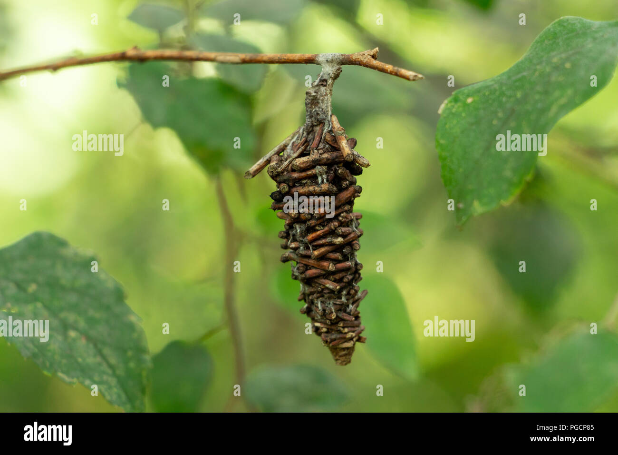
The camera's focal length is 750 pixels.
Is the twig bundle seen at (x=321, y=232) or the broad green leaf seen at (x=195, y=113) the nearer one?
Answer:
the twig bundle
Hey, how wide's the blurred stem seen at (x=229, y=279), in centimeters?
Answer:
0.2 cm
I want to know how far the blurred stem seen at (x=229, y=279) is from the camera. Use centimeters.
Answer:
16.3 cm
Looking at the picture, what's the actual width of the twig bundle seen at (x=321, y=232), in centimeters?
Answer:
1.2 cm
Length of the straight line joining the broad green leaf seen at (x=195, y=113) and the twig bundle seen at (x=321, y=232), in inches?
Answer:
2.3 in
